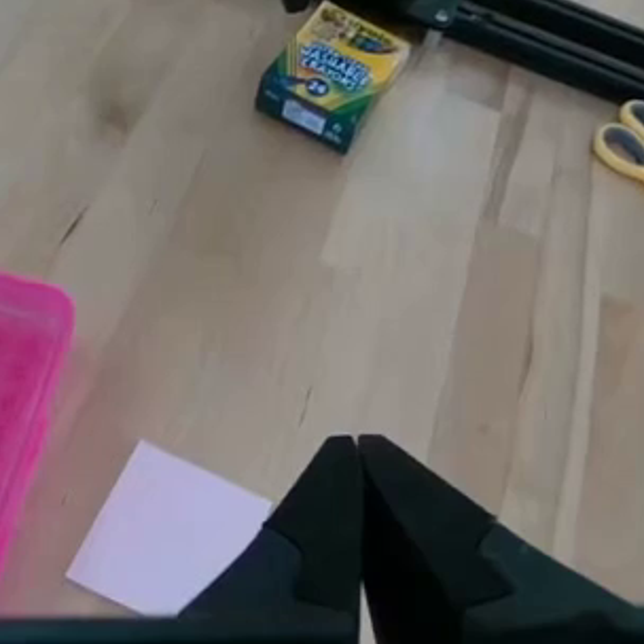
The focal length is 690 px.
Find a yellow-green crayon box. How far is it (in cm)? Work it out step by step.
Pixel: (335, 66)
Endpoints: (286, 45), (372, 102)
Size in the image = sqrt((372 - 286)**2 + (102 - 45)**2) = 103 px
Physical size ~ 7.2 cm
Depth = focal length * physical size / size in the image = 690 * 7.2 / 103 = 48.2 cm
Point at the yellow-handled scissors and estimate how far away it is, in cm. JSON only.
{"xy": [642, 147], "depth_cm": 52.0}
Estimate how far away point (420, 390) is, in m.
0.404
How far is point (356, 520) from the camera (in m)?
0.077
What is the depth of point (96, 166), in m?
0.427
